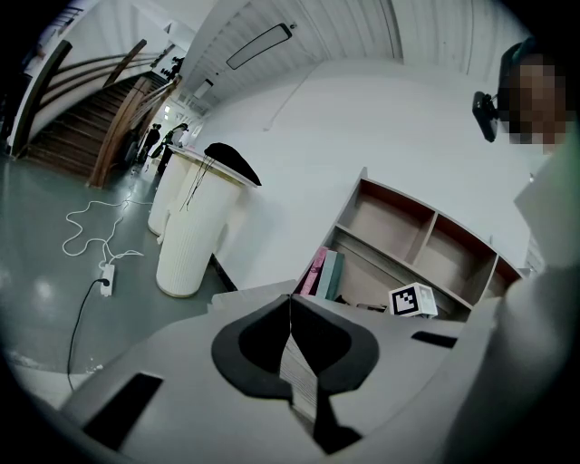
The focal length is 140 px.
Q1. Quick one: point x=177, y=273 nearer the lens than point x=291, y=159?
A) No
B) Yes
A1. B

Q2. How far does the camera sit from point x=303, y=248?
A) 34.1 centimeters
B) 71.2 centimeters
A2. B

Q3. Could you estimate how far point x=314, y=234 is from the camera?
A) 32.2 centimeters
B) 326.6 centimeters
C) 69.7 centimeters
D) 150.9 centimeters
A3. C

